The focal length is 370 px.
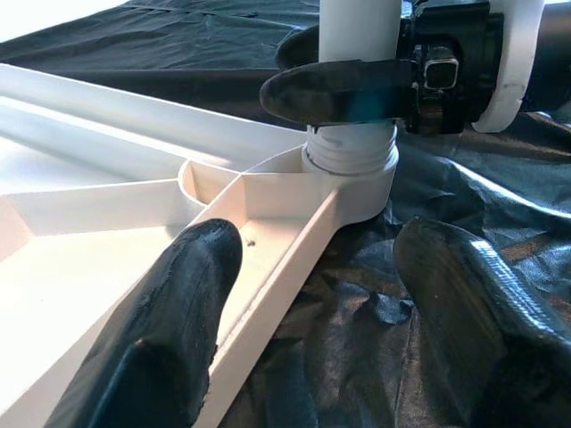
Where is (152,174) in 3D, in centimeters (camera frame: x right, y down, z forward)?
(-8.9, -2.5, 23.6)

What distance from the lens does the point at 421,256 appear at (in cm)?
8.5

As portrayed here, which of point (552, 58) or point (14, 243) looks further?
point (14, 243)

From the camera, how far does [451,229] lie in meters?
0.079

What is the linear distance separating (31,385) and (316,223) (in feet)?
0.368

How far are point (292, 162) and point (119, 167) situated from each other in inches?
4.99

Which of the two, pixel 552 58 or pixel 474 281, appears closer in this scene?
pixel 474 281

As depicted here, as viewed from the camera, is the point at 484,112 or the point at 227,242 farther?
the point at 484,112

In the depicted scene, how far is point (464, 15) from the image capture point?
138 millimetres

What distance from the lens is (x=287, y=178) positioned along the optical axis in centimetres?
18.9

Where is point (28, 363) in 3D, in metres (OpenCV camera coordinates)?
(-0.111, 0.064, 0.154)

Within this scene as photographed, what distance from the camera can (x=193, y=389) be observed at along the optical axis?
6.6 centimetres

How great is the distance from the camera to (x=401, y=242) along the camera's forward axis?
0.324 ft

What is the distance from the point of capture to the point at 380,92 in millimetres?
144

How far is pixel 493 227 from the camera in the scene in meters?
0.196

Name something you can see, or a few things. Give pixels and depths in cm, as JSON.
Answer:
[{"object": "socket", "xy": [364, 194], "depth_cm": 18.8}]

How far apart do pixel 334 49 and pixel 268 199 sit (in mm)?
81

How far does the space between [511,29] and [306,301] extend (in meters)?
0.135
